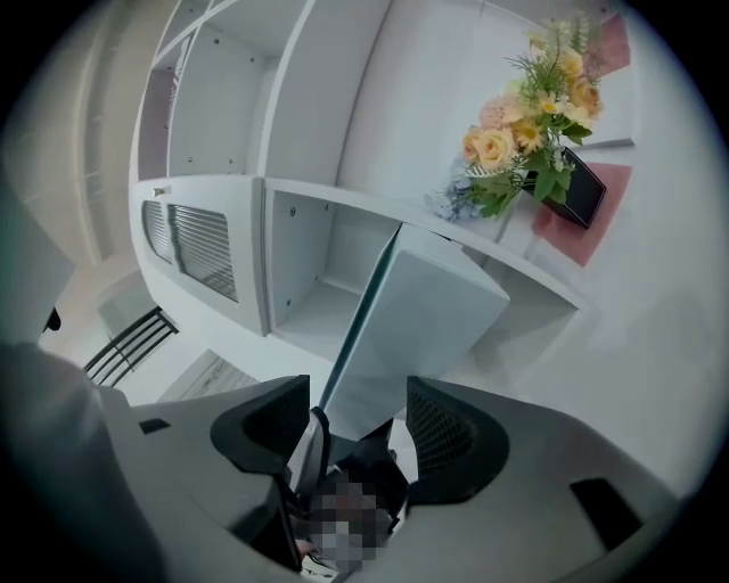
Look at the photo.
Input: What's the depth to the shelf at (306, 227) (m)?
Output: 0.334 m
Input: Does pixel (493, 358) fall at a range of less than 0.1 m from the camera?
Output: no
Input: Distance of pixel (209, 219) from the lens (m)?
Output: 0.234 m
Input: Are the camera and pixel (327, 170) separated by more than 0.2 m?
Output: yes
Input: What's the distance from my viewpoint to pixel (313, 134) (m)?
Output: 0.239 m
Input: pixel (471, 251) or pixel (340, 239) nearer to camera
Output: pixel (471, 251)
